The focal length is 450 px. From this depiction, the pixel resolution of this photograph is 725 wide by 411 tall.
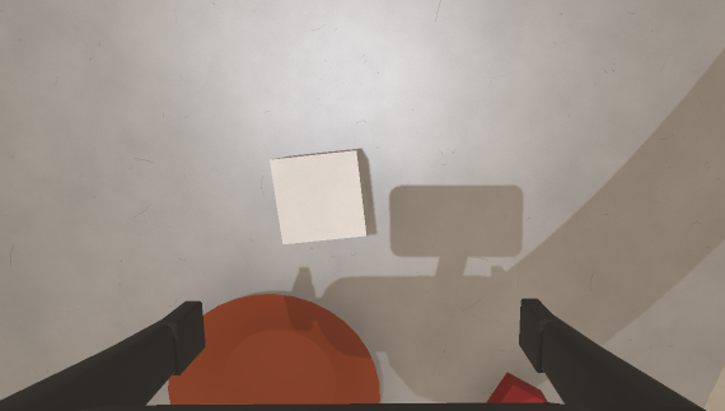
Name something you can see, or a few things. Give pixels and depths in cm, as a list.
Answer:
- cube [321,196]: 25.7 cm
- plate [276,356]: 32.2 cm

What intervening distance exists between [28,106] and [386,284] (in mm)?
261

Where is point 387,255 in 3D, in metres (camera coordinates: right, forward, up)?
(0.018, 0.310, -0.035)

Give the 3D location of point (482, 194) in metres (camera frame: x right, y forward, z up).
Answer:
(0.081, 0.299, 0.007)

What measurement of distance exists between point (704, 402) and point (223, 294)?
1.173 ft

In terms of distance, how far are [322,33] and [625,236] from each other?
0.788ft

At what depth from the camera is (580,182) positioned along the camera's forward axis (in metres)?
0.294

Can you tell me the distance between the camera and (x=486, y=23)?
0.283 m

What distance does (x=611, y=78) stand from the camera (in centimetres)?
28.3

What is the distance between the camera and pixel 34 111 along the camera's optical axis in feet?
1.018

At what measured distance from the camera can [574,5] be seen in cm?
27.8

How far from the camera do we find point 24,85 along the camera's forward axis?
30.8 cm

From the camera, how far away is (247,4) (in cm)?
29.1

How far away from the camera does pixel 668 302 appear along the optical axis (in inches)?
11.87
